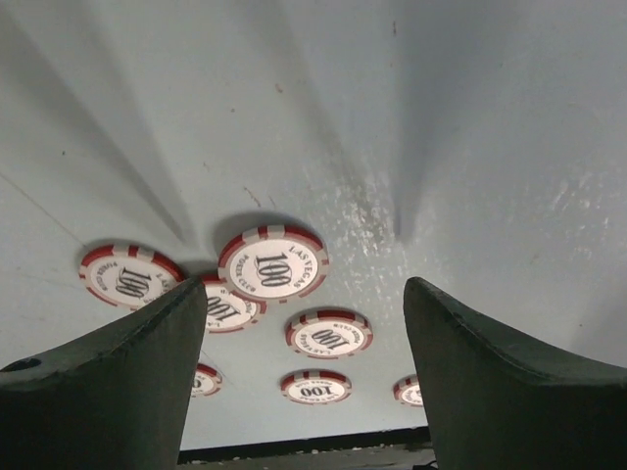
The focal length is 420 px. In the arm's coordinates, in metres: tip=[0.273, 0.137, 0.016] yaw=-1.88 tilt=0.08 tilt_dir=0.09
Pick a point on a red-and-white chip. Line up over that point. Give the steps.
Red-and-white chip: at (274, 261)
Spot straight below the gripper: (303, 269)
Offset right in the picture ≈ -0.010 m
Offset up in the picture ≈ 0.005 m
Picture right, in the arm's axes = (cos(yaw), sin(yaw)) = (cos(-1.88), sin(-1.88)) = (-0.304, -0.953)
Picture up, in the arm's axes = (-sin(yaw), cos(yaw)) = (0.953, -0.304)
Move = offset right * picture right + offset up * picture up = -0.010 * (-0.304, -0.953) + 0.005 * (0.953, -0.304) = (0.008, 0.008) m
New position = tip + move = (0.273, 0.137) + (0.008, 0.008) = (0.281, 0.145) m
Length of the move = sqrt(0.008^2 + 0.008^2) = 0.011 m
Lined up to begin with (within 0.02 m)? 0.011 < 0.02, so yes
